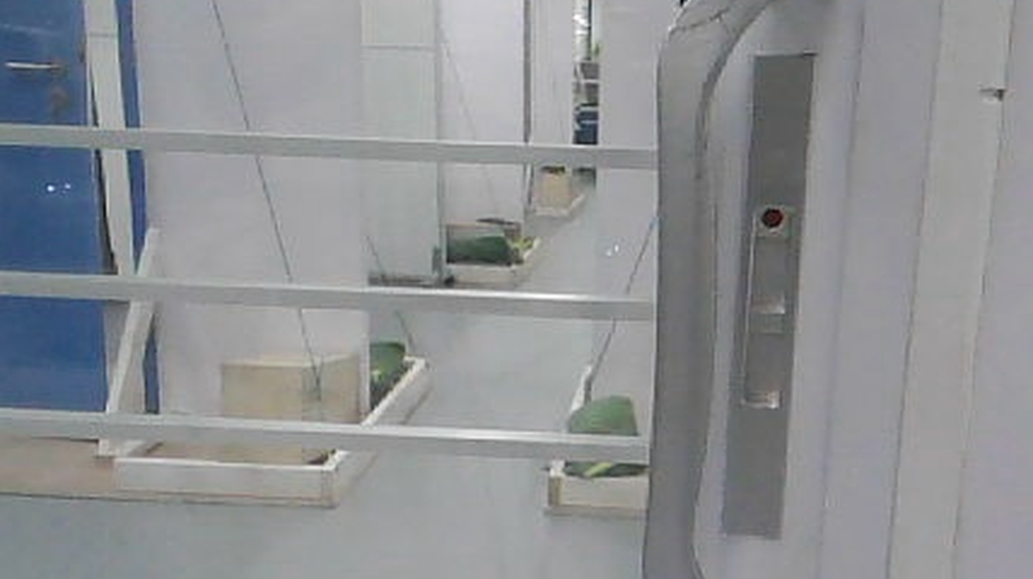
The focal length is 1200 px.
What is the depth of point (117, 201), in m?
0.54
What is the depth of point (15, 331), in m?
0.56
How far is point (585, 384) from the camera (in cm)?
54.5
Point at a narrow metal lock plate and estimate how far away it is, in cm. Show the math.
Location: (780, 78)
Endpoints: (750, 533), (783, 56)
Size in the image = √((783 - 750)² + (533 - 56)²) = 478 px
Real size ≈ 20.8 cm
Distance from the camera = focal length × real size / size in the image = 1200 × 20.8 / 478 = 52.2 cm
